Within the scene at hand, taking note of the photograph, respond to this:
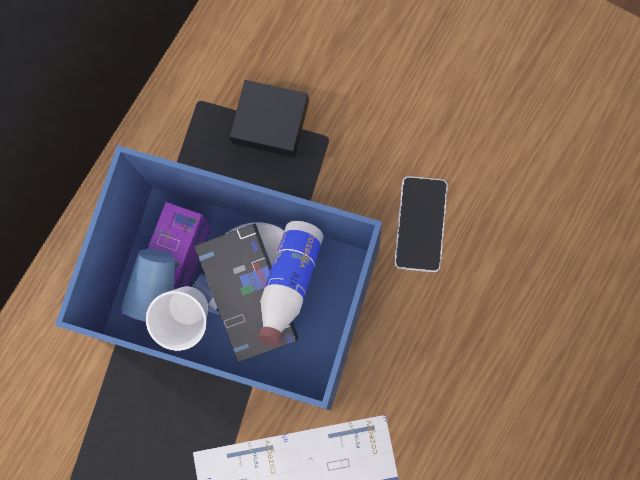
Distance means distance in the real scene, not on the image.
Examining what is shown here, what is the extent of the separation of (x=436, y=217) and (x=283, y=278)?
33.0 centimetres

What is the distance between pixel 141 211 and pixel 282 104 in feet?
0.909

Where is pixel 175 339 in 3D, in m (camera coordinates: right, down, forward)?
(-0.195, 0.135, 1.376)

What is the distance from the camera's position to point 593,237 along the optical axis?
62.01 inches

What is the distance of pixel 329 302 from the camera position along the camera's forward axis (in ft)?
5.153

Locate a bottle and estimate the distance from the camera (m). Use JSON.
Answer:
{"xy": [288, 279], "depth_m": 1.362}

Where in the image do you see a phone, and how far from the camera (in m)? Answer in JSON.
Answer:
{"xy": [421, 224], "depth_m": 1.581}

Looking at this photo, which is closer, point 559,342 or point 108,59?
point 559,342

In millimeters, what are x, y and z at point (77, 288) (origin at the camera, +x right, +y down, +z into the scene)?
(-331, 66, 1388)

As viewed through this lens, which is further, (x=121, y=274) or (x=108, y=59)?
(x=108, y=59)

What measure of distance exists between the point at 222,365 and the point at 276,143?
0.353 metres

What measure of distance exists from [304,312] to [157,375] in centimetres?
24.6

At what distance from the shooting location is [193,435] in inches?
60.86

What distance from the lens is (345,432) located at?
153.7 centimetres

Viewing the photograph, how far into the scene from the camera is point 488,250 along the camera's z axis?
5.177 feet

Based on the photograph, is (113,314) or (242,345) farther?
(113,314)

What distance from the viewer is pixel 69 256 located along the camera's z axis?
5.259ft

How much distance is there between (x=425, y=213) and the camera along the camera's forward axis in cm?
158.4

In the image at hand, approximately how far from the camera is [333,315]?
156.7 centimetres
